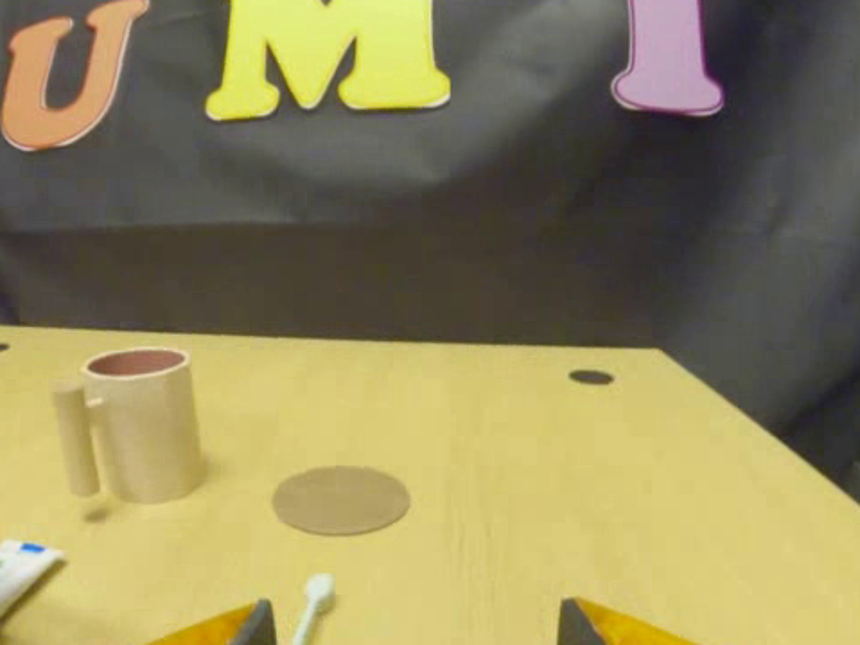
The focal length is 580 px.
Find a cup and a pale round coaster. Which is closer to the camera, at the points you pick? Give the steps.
Cup: at (122, 410), depth ≈ 30.8 cm
Pale round coaster: at (338, 500), depth ≈ 34.9 cm
Depths: 30.8 < 34.9
Closer to the camera: cup
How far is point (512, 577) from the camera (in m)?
0.271
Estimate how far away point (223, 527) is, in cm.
31.0
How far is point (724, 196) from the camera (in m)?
0.651
